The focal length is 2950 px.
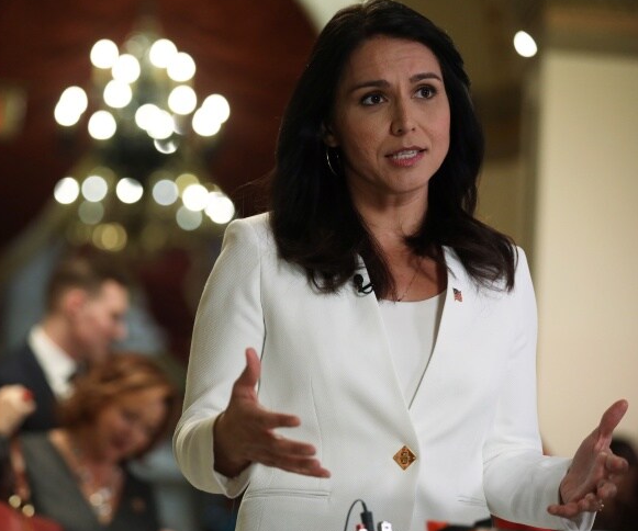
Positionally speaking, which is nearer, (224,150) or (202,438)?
(202,438)

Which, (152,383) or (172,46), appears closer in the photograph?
(152,383)

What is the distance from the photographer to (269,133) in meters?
25.6

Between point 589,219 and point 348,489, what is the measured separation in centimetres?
1130

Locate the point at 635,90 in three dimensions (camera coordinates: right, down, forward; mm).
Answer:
(1666, -922, 15560)

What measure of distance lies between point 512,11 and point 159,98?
142 inches

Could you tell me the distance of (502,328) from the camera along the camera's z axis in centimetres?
474

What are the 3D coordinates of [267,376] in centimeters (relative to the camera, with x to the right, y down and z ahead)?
(-8, 17, 454)

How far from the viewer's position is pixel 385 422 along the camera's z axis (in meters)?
4.43

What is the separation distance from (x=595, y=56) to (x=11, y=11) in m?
8.67

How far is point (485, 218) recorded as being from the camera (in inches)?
223

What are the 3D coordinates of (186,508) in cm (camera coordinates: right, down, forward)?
(-95, 174, 2111)

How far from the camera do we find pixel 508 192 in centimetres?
1791

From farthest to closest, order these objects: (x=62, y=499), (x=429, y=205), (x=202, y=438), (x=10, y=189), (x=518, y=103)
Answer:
(x=10, y=189) > (x=518, y=103) > (x=62, y=499) > (x=429, y=205) > (x=202, y=438)

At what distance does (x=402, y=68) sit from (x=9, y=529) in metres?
3.70

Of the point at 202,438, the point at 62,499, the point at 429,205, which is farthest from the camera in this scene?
the point at 62,499

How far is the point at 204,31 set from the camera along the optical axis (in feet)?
80.8

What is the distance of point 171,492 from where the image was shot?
2158cm

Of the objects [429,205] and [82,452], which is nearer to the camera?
[429,205]

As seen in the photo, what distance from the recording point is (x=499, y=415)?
191 inches

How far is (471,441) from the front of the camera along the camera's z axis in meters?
4.60

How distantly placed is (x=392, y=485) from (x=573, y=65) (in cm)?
1154

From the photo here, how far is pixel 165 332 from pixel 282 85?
2411 millimetres
